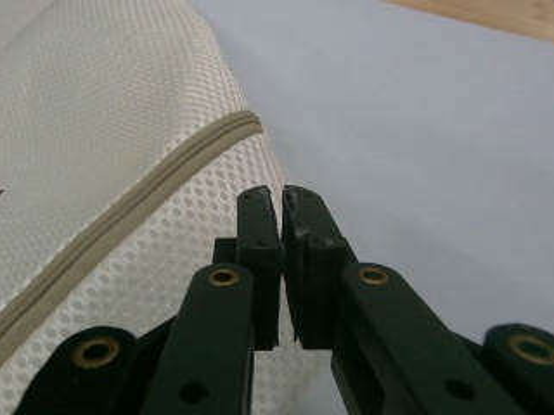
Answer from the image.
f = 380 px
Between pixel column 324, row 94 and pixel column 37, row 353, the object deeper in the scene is pixel column 324, row 94.
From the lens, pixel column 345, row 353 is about 0.074 metres away.
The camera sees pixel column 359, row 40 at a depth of 0.242 metres.
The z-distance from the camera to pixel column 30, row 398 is 0.047 metres.
